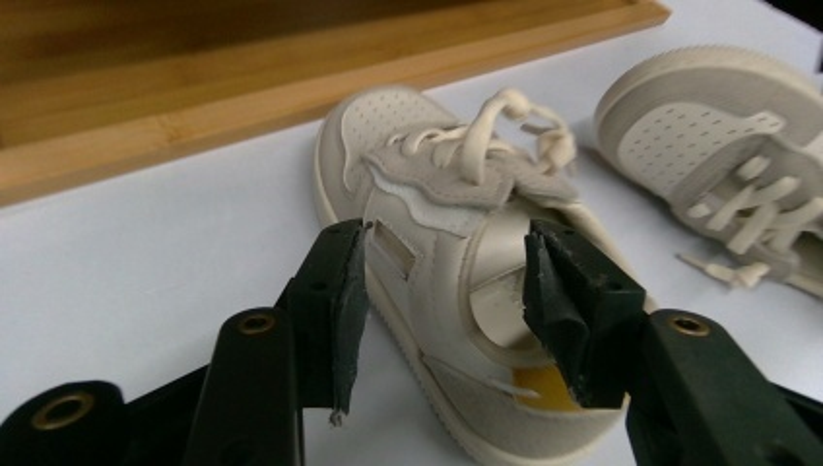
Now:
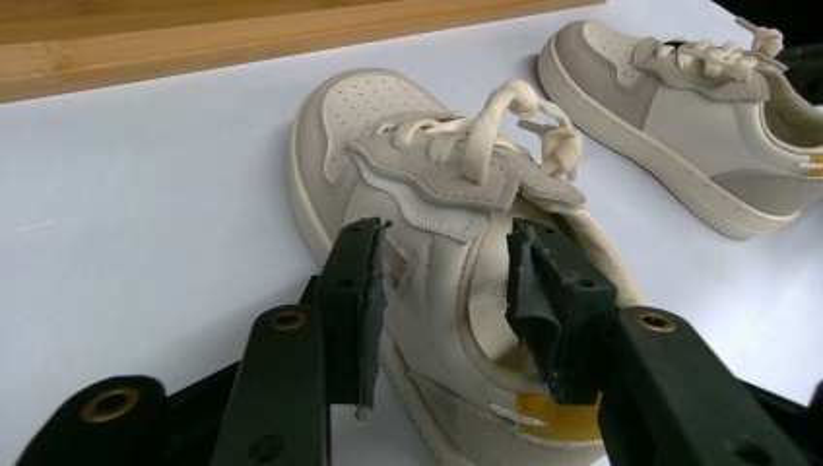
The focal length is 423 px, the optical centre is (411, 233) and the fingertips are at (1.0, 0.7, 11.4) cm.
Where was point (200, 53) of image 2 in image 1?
[285, 114]
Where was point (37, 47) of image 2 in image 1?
[152, 121]
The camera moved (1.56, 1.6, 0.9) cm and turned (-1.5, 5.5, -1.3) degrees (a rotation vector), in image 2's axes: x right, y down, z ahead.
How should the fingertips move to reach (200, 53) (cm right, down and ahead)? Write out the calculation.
Same point in image 1: (285, 114)
Lens distortion: small
Without the rotation = (285, 114) rotated by (1.5, -5.5, 1.3) degrees = (241, 94)
Shift in x = 241 - 200 = 41 px
Pixels from centre = 241 - 411 = -170 px
Depth = (focal length * move right - pixels from centre * move ahead) / shift = (423 * 1.56 - (-170) * 0.9) / 41 = (659.88 - (-153)) / 41 = 812.88 / 41 = 19.8 cm
Right of the camera = (x - centre x) * depth / focal length = (200 - 411) * 19.8 / 423 = -9.9 cm
Down from the camera = (y - centre y) * depth / focal length = (53 - 233) * 19.8 / 423 = -8.4 cm
Offset = (right, down, depth) - fingertips = (-9.9, -8.4, 19.8) - (1.0, 0.7, 11.4) = (-10.9, -9.1, 8.4) cm
Between the fingers? no
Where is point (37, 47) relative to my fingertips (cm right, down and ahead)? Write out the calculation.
Same point in image 1: (152, 121)
Lens distortion: small
Without the rotation = (152, 121) rotated by (1.5, -5.5, 1.3) degrees = (93, 94)
Shift in x = 93 - 37 = 56 px
Pixels from centre = 93 - 411 = -318 px
Depth = (focal length * move right - pixels from centre * move ahead) / shift = (423 * 1.56 - (-318) * 0.9) / 56 = (659.88 - (-286.2)) / 56 = 946.08 / 56 = 16.9 cm
Right of the camera ≈ -15.1 cm
Down from the camera ≈ -7.5 cm
Offset = (right, down, depth) - fingertips = (-15.1, -7.5, 16.9) - (1.0, 0.7, 11.4) = (-16.1, -8.2, 5.5) cm
Between the fingers? no
